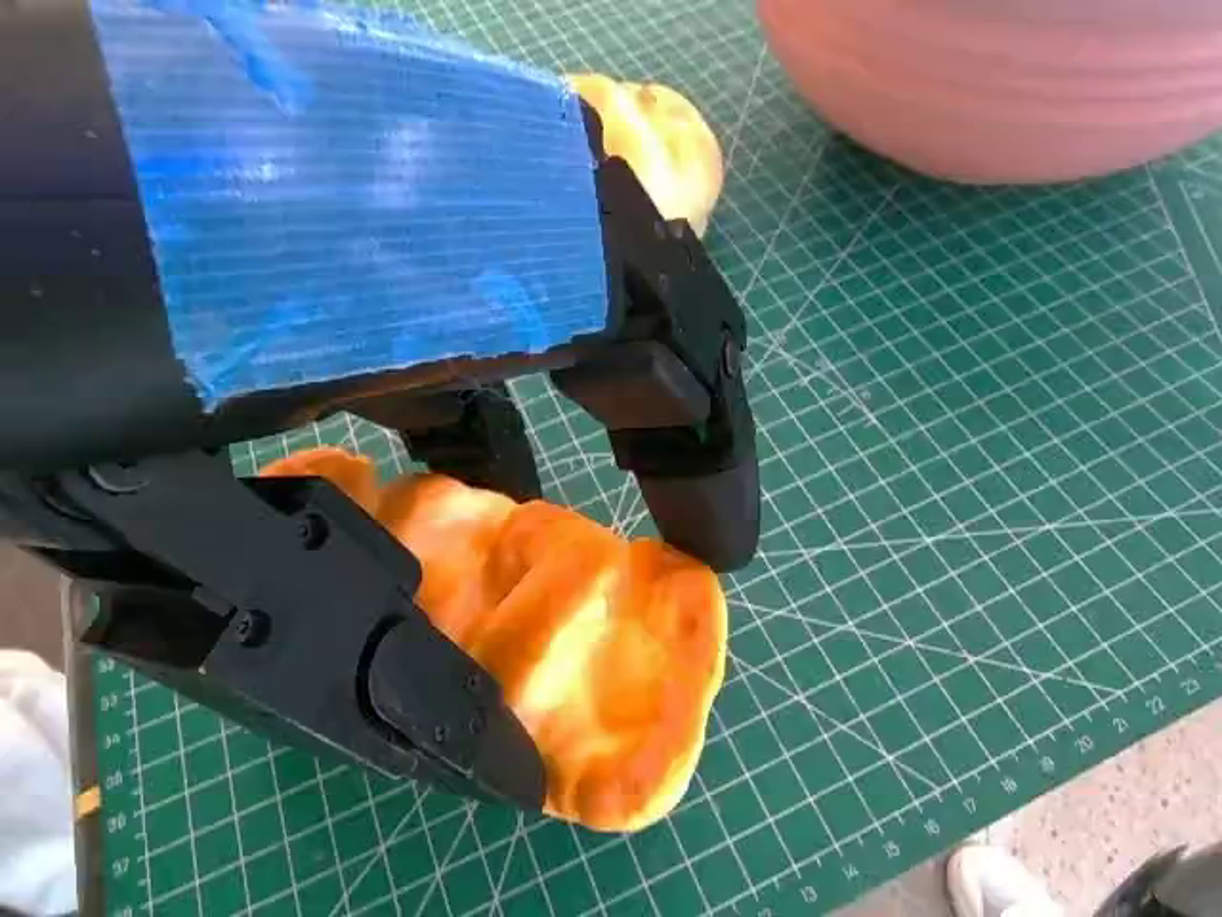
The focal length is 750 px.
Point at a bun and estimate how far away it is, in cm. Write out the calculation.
Pixel: (659, 144)
Opposite edges: (604, 75), (716, 204)
Apparent span = sqrt((716 - 604)^2 + (204 - 75)^2) = 171 px
True span: about 5.2 cm
Distance = focal length * true span / apparent span = 750 * 5.2 / 171 = 22.8 cm
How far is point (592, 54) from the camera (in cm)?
32.0
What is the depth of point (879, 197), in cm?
25.6
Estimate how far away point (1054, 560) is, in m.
0.181
